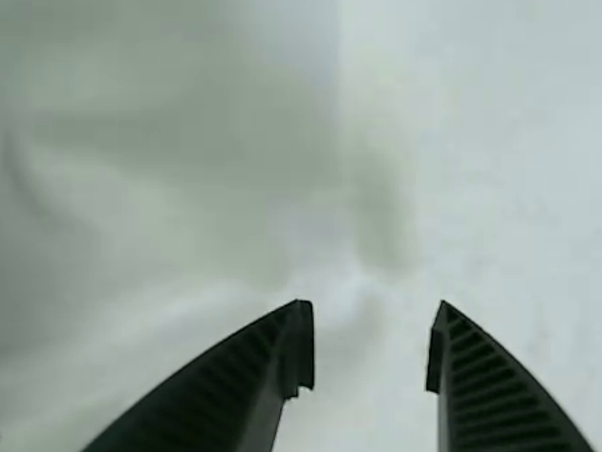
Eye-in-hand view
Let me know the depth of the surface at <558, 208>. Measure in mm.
130 mm.

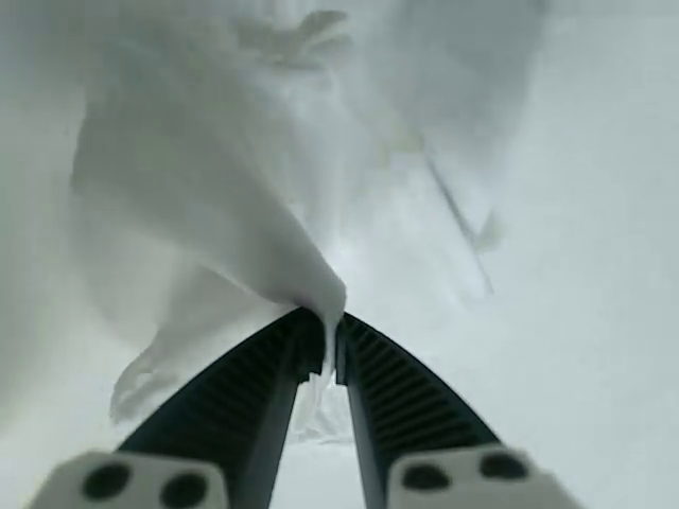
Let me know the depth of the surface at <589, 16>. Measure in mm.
161 mm.

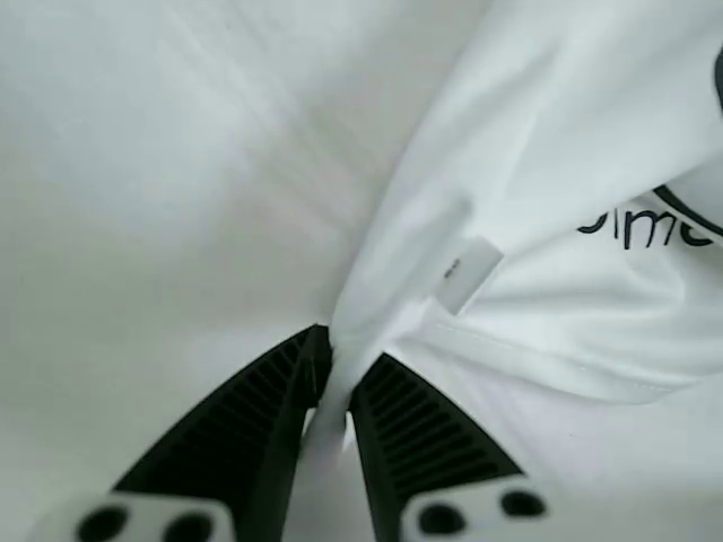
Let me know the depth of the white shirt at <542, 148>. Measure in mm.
153 mm.

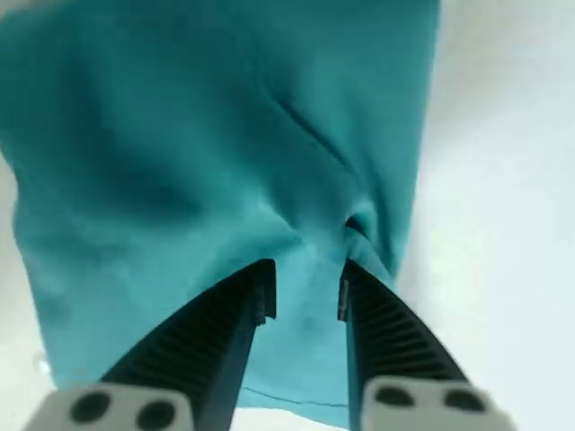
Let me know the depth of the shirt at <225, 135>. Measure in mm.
132 mm.

